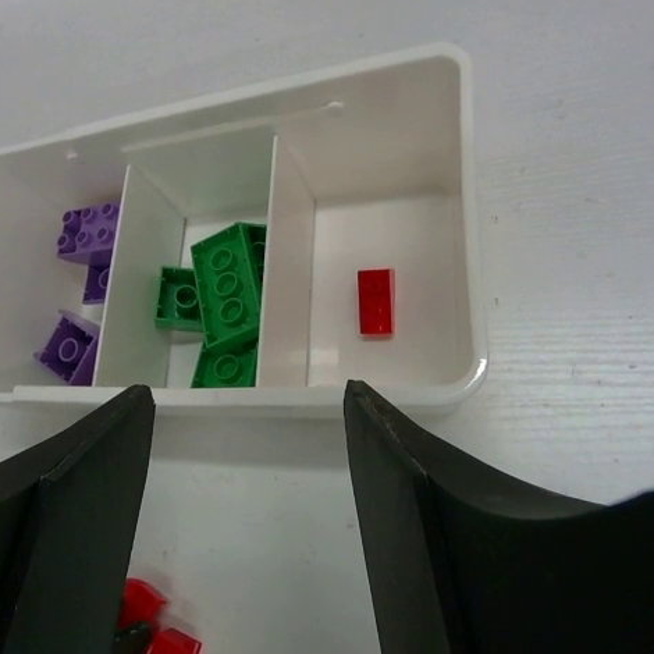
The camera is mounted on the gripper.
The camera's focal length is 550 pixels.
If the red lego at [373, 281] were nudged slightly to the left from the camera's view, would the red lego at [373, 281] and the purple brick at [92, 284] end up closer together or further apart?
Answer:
Closer together.
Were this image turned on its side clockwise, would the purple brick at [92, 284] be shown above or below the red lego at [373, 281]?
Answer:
Above.
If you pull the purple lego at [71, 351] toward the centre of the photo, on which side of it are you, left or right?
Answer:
Right.
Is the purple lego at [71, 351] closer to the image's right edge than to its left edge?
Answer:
No.
